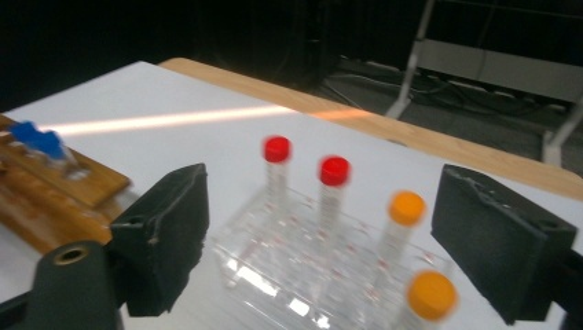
What distance separates the spot at pixel <228, 114> from the camera?
a) 48.4 centimetres
b) 6.4 centimetres
c) 24.6 centimetres
d) 12.5 centimetres
a
Which of the spot at pixel <448, 191> and the spot at pixel <338, 77> is the camera farther from?
a) the spot at pixel <448, 191>
b) the spot at pixel <338, 77>
b
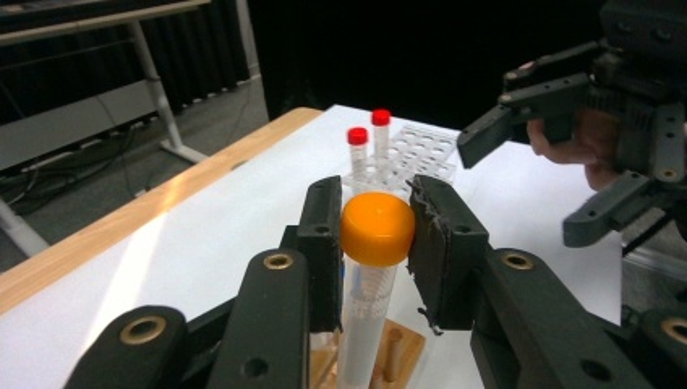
What distance separates the spot at pixel <130, 122> from the camera?
a) 108.3 centimetres
b) 208.9 centimetres
b
Which of the spot at pixel <454, 312> and the spot at pixel <120, 190> is the camera farther from?
a) the spot at pixel <120, 190>
b) the spot at pixel <454, 312>
a
